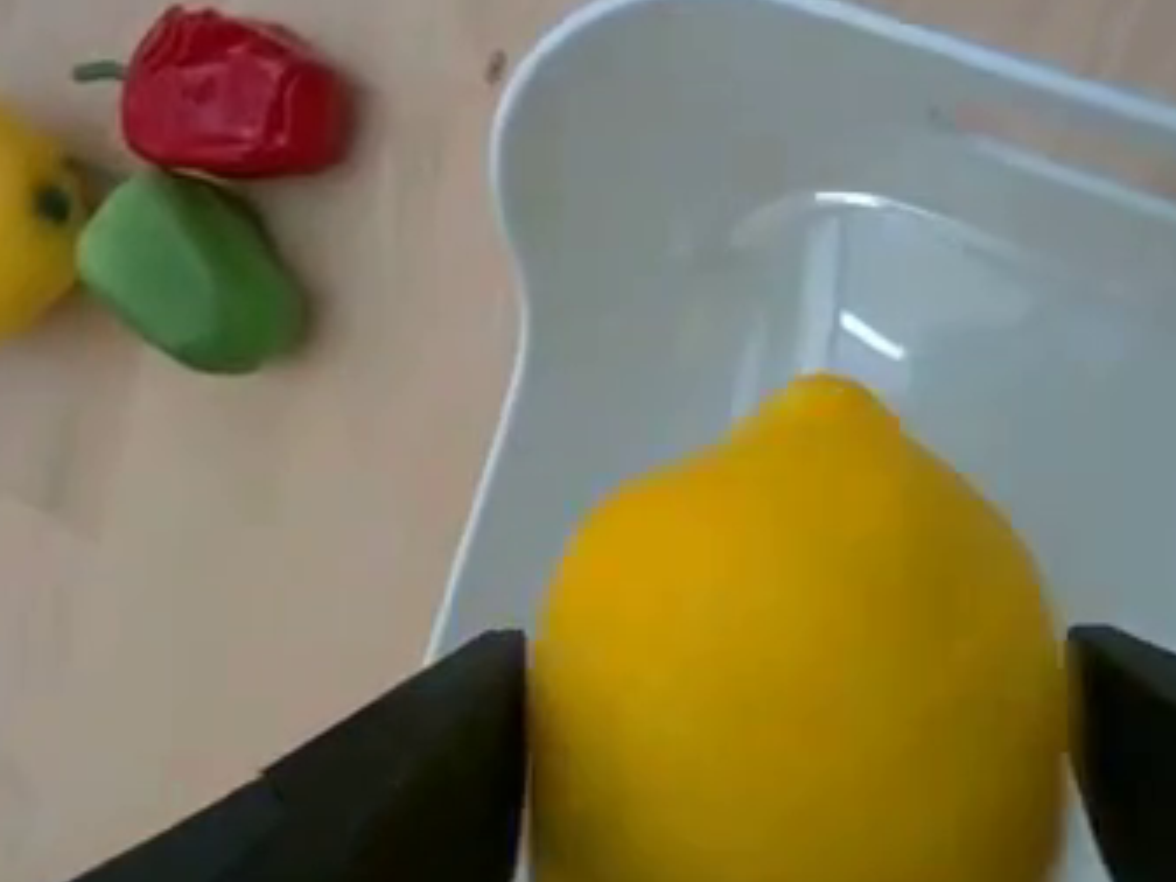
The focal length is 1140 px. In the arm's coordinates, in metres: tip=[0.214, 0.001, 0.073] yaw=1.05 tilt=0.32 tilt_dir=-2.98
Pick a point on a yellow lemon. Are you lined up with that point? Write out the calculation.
Yellow lemon: at (803, 729)
Spot straight below the gripper: (790, 696)
Offset right in the picture ≈ 0.004 m
Offset up in the picture ≈ 0.003 m
Picture right, in the arm's axes = (cos(yaw), sin(yaw)) = (cos(1.05), sin(1.05)) = (0.498, 0.867)
Picture up, in the arm's axes = (-sin(yaw), cos(yaw)) = (-0.867, 0.498)
Move = offset right × picture right + offset up × picture up = 0.004 × (0.498, 0.867) + 0.003 × (-0.867, 0.498) = (-0.001, 0.005) m
Goal = tip + move = (0.214, 0.001) + (-0.001, 0.005) = (0.213, 0.006) m
Length of the move = √((-0.001)² + 0.005²) = 0.005 m
Lined up (within 0.02 m)? 0.005 < 0.02, so yes
